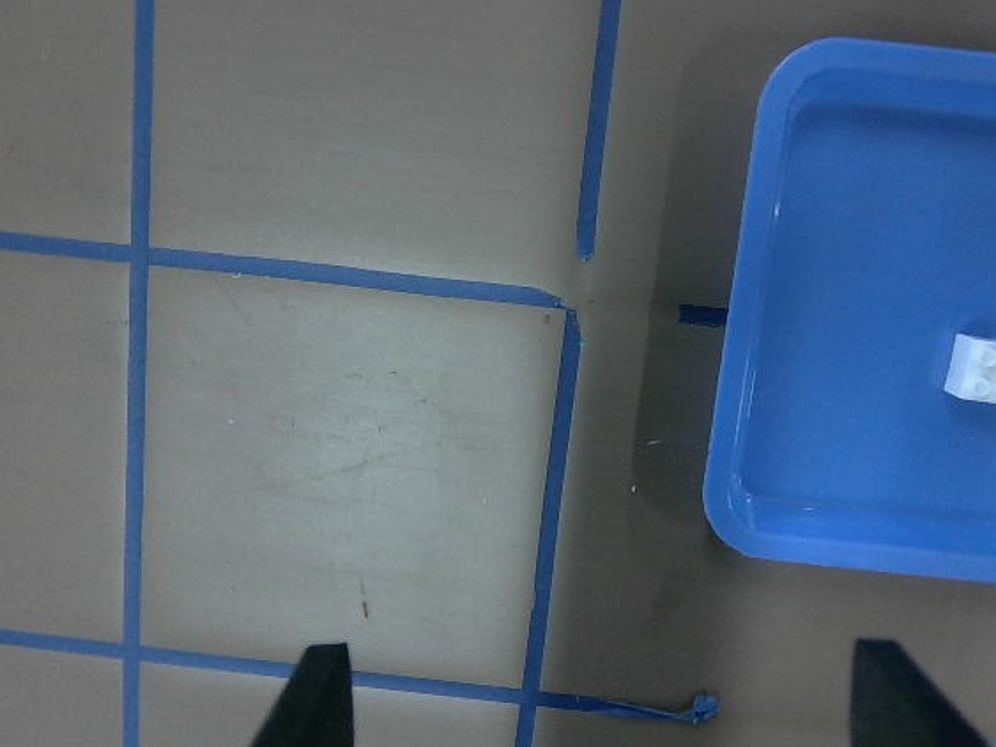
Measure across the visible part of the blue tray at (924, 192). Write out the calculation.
Actual span ≈ 26.5 cm
Edges: (900, 570), (952, 51)
Span in pixels = √((952 − 900)² + (570 − 51)²) = 522 px
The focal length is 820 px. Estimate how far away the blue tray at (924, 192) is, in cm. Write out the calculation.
Depth = focal length × actual span ÷ span in pixels = 820 × 26.5 ÷ 522 = 41.6 cm
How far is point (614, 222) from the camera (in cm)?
44.0
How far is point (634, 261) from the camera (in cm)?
44.3
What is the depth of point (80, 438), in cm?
47.0
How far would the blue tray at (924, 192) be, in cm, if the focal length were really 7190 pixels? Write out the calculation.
Depth = focal length × actual span ÷ span in pixels = 7190 × 26.5 ÷ 522 = 365.0 cm
